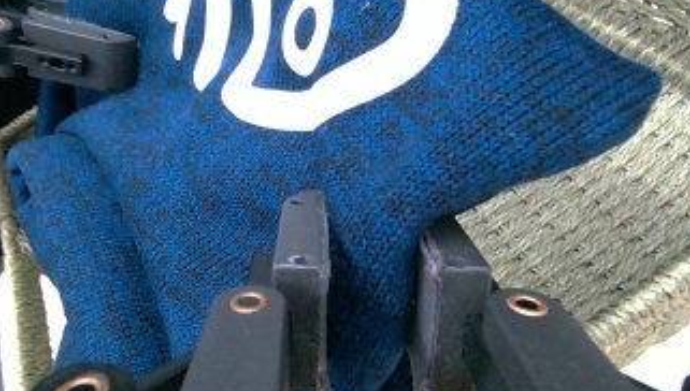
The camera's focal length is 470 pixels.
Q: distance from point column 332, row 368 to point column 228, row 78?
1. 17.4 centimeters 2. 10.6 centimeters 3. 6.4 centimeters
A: 2
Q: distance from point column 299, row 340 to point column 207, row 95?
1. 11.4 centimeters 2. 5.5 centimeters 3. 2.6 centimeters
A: 1
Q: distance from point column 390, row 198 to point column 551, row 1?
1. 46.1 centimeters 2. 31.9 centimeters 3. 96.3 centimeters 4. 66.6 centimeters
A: 2
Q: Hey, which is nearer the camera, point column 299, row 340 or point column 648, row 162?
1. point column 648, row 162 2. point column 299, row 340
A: 2
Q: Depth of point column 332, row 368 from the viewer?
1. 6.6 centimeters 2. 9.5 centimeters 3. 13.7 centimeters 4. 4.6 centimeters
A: 2
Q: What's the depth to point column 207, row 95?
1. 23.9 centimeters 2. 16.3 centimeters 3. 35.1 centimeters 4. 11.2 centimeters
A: 2
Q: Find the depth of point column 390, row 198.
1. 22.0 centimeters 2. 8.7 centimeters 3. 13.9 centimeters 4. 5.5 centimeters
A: 2
